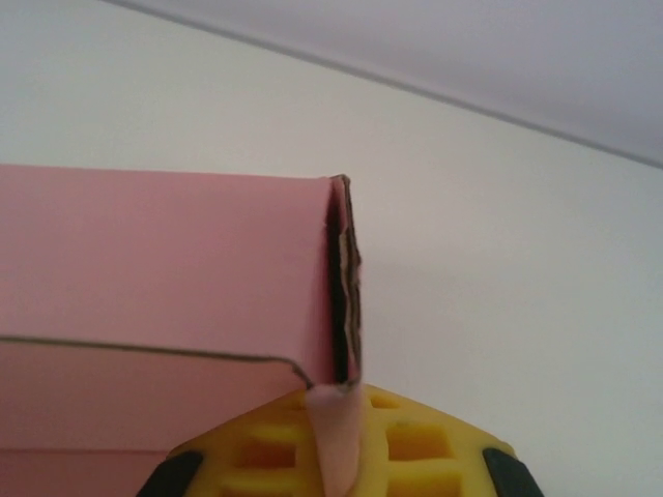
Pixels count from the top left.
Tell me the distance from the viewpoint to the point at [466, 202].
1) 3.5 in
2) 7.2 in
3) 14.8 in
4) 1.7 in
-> 3
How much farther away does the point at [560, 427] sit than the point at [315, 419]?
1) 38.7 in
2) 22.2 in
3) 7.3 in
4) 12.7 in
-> 3
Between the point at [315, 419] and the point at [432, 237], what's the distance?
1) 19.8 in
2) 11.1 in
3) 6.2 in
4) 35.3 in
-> 2
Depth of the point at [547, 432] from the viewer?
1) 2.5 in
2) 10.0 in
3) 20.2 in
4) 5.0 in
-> 2
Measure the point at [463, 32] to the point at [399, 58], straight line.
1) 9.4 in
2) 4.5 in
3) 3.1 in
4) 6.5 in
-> 3
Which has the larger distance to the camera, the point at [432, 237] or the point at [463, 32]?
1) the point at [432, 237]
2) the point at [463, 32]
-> 2
